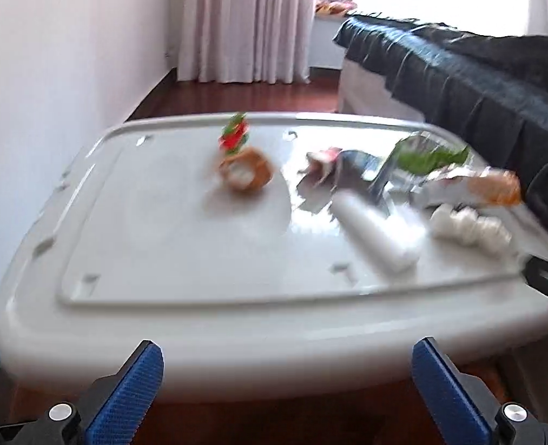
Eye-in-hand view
Question: Find the depth of the spot at (165,131). Measure in millimetres.
Answer: around 497mm

Question: Find the depth of the spot at (20,270). Measure in millimetres.
Answer: around 253mm

Question: Find the depth of the spot at (176,217). Measure in millimetres.
Answer: around 334mm

